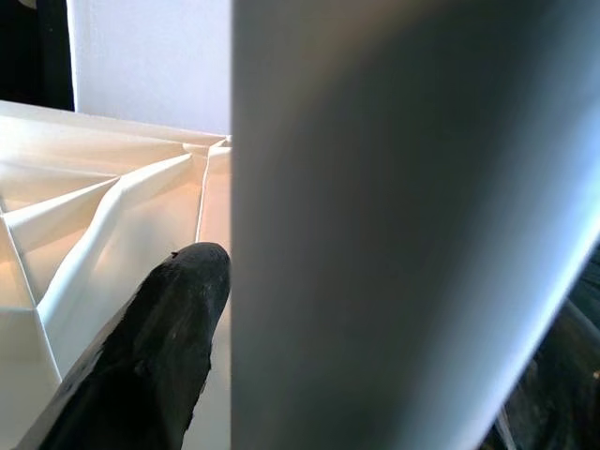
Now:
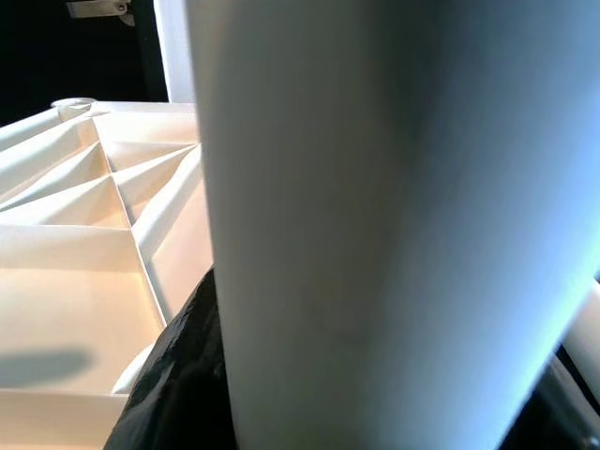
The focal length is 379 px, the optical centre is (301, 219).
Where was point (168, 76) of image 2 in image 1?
[76, 79]
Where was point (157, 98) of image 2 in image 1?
[59, 104]
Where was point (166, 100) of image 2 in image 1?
[71, 108]
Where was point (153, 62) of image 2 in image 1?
[58, 59]
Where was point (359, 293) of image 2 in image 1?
out of view
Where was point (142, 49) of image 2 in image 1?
[45, 41]
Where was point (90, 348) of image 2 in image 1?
out of view
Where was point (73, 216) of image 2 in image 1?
out of view
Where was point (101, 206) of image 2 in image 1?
out of view
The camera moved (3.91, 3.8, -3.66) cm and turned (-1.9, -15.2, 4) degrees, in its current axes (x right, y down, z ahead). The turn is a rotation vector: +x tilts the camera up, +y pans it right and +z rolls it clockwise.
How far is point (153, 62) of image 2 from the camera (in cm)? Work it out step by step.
In image 1: (58, 59)
Lens distortion: small
With the camera's turn undone = (58, 59) rotated by (1.9, 15.2, -4) degrees = (170, 77)
Disparity in x = 170 - 153 = 17 px
Pixels from centre = 170 - 301 = -131 px
Depth = (focal length * move right - pixels from centre * move ahead) / disparity = (379 * 3.91 - (-131) * (-3.66)) / 17 = (1481.89 - 479.46) / 17 = 1002.43 / 17 = 59.0 cm
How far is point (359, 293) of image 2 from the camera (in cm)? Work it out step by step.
In image 1: out of view, so can't triangulate
Depth: about 5.2 cm
